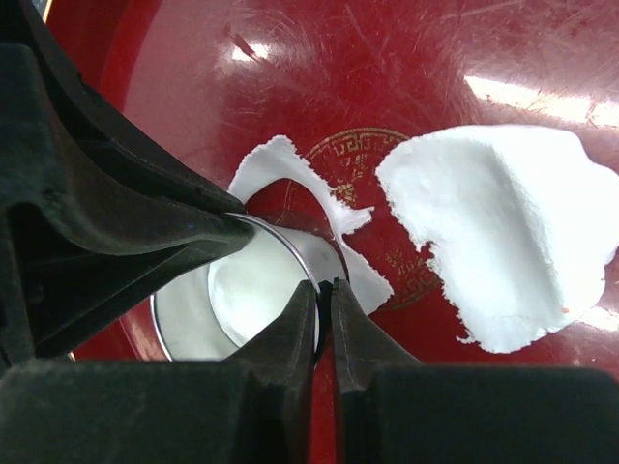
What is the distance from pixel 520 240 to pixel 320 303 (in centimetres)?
6.7

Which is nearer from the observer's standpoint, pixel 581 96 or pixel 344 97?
pixel 581 96

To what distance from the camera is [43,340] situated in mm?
109

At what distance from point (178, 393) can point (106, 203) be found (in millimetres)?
62

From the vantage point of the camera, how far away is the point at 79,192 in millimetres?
69

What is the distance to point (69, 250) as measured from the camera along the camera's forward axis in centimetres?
10.3

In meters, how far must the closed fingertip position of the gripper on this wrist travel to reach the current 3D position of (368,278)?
0.026

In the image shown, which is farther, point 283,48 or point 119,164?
point 283,48

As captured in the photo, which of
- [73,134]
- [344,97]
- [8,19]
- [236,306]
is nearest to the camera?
[8,19]

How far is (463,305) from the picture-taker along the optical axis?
0.482 feet

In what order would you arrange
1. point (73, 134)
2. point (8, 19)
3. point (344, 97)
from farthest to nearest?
point (344, 97)
point (73, 134)
point (8, 19)

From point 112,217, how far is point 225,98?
105 millimetres

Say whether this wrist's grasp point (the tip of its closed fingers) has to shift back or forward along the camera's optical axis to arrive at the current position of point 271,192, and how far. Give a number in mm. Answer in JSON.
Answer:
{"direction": "forward", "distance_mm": 23}

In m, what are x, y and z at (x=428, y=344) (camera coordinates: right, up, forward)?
(0.045, -0.042, 0.155)

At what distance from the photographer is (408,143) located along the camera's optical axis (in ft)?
0.479

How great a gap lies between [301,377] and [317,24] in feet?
0.431

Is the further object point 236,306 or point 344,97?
point 236,306

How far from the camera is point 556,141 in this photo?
0.126 m

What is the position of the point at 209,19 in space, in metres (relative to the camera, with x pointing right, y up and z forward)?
(-0.040, 0.086, 0.172)

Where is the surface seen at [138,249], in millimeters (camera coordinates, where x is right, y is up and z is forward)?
(-38, -4, 95)

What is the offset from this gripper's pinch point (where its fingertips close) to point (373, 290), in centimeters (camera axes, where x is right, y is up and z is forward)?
(2.5, -0.3, 1.0)

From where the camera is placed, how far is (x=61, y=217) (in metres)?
0.066

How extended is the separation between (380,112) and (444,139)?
25 mm

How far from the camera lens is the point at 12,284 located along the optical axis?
76 mm

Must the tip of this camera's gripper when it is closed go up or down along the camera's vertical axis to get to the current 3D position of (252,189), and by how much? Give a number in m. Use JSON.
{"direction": "up", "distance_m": 0.037}

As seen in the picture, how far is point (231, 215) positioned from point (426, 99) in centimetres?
8.0

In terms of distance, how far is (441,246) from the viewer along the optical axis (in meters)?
0.146
